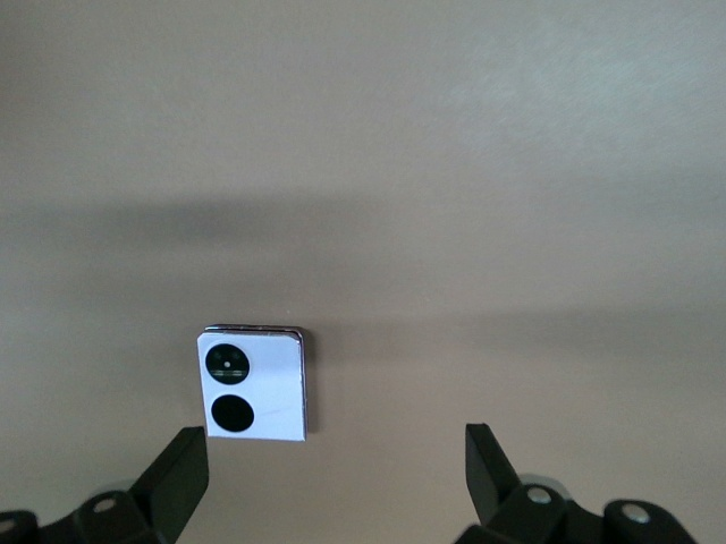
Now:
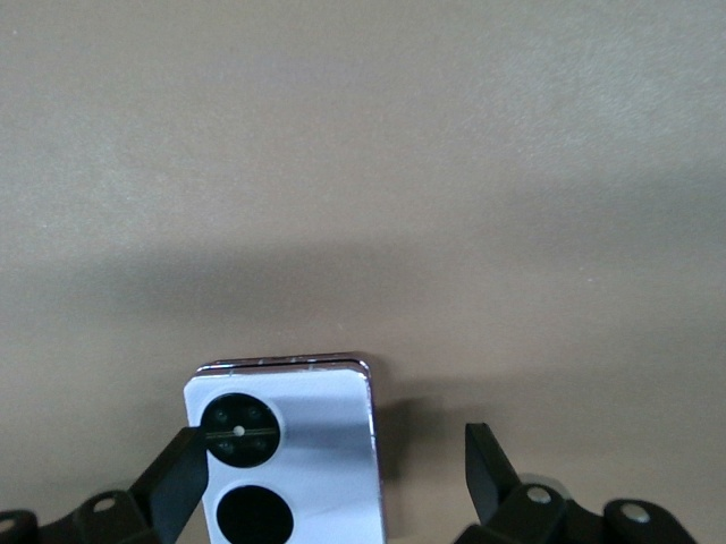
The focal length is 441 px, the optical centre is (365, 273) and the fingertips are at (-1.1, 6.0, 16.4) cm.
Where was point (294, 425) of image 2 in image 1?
[257, 364]
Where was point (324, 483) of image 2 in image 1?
[272, 397]
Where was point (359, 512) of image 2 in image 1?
[291, 415]
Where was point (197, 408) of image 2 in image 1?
[204, 350]
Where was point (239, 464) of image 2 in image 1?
[226, 382]
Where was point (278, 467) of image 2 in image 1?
[247, 386]
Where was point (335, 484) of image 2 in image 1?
[278, 398]
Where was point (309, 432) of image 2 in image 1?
[265, 368]
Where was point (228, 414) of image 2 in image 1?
[221, 354]
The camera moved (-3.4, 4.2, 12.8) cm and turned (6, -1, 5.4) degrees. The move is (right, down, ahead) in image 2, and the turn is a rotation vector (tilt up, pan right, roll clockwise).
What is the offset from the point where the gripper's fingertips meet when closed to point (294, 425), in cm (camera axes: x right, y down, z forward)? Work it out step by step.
Match in image 1: (257, 364)
Lens distortion: small
With the camera's turn undone = (257, 364) rotated by (-6, 1, -5.4) degrees = (274, 423)
Parallax in x = 274 - 294 = -20 px
Pixels from centre = 274 - 365 = -91 px
Depth = (focal length * move right - pixels from centre * move ahead) / parallax = (441 * (-3.4) - (-91) * 12.8) / (-20) = (-1499.4 - (-1164.8)) / (-20) = -334.6 / (-20) = 16.7 cm
Right of the camera = (x - centre x) * depth / focal length = (294 - 365) * 16.7 / 441 = -2.7 cm
Down from the camera = (y - centre y) * depth / focal length = (425 - 273) * 16.7 / 441 = 5.8 cm
From the fingertips = (right, down, depth) - fingertips = (-2.7, 5.8, 16.7) - (-1.1, 6.0, 16.4) = (-1.6, -0.2, 0.3) cm
Between the fingers? maybe
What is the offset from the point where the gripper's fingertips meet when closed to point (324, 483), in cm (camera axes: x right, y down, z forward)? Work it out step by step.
Match in image 1: (272, 397)
Lens distortion: small
With the camera's turn undone = (272, 397) rotated by (-6, 1, -5.4) degrees = (291, 456)
Parallax in x = 291 - 324 = -33 px
Pixels from centre = 291 - 365 = -74 px
Depth = (focal length * move right - pixels from centre * move ahead) / parallax = (441 * (-3.4) - (-74) * 12.8) / (-33) = (-1499.4 - (-947.2)) / (-33) = -552.2 / (-33) = 16.7 cm
Right of the camera = (x - centre x) * depth / focal length = (324 - 365) * 16.7 / 441 = -1.6 cm
Down from the camera = (y - centre y) * depth / focal length = (483 - 273) * 16.7 / 441 = 8.0 cm
From the fingertips = (right, down, depth) - fingertips = (-1.6, 8.0, 16.7) - (-1.1, 6.0, 16.4) = (-0.5, 2.0, 0.3) cm
Between the fingers? no
